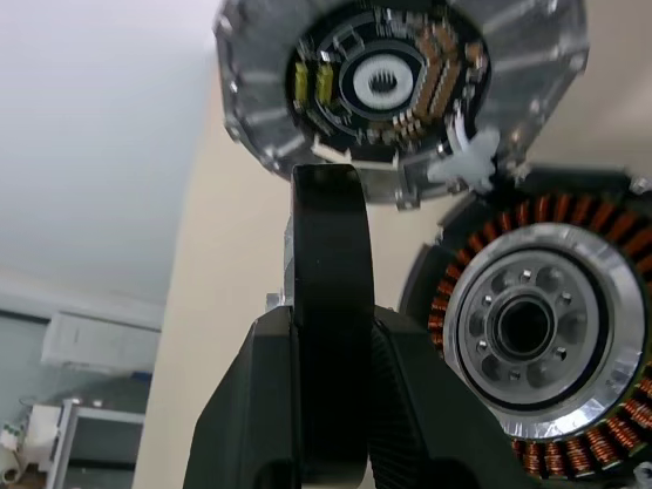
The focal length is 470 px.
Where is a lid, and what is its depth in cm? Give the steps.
Position in the image: (411, 86)
Endpoints: (223, 97), (561, 97)
Size in the image = 561 − 223 = 338 px
True size ≈ 8.7 cm
Distance from the camera = focal length × true size / size in the image = 470 × 8.7 / 338 = 12.1 cm
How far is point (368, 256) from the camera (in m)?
0.085
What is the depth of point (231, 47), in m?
0.117
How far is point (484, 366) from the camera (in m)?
0.136
